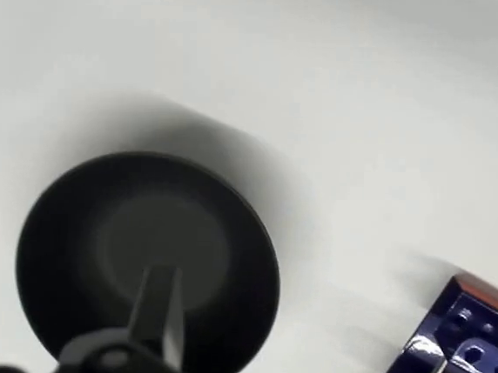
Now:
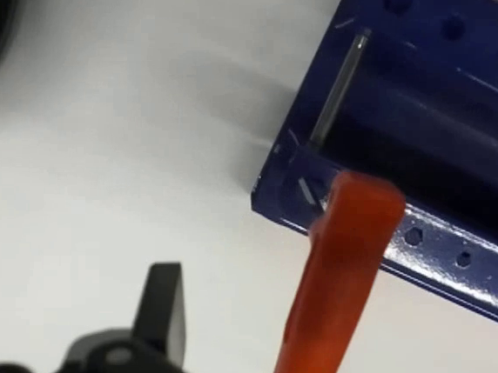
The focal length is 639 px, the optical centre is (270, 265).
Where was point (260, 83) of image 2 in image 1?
[380, 342]
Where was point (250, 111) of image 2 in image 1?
[371, 356]
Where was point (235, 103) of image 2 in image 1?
[363, 350]
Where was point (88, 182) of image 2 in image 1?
out of view
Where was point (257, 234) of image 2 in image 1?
out of view
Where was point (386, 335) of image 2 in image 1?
out of view
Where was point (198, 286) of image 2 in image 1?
out of view
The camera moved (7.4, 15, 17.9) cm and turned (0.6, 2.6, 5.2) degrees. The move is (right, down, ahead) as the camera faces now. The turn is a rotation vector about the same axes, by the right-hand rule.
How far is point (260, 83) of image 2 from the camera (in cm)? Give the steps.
Match in image 1: (380, 342)
Lens distortion: small
Corrected for the turn = (380, 342) rotated by (-0.6, -2.6, -5.2) degrees = (357, 339)
Disparity in y = 339 - 83 = 256 px
Pixels from centre = 339 - 265 = 74 px
Depth = (focal length × move down - pixels from centre × move ahead) / disparity = (639 × 15 - 74 × 17.9) / 256 = (9585 - 1324.6) / 256 = 8260.4 / 256 = 32.3 cm
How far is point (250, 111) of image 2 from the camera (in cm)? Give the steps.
Match in image 1: (371, 356)
Lens distortion: small
Corrected for the turn = (371, 356) rotated by (-0.6, -2.6, -5.2) degrees = (350, 354)
Disparity in y = 354 - 111 = 243 px
Pixels from centre = 354 - 265 = 89 px
Depth = (focal length × move down - pixels from centre × move ahead) / disparity = (639 × 15 - 89 × 17.9) / 243 = (9585 - 1593.1) / 243 = 7991.9 / 243 = 32.9 cm
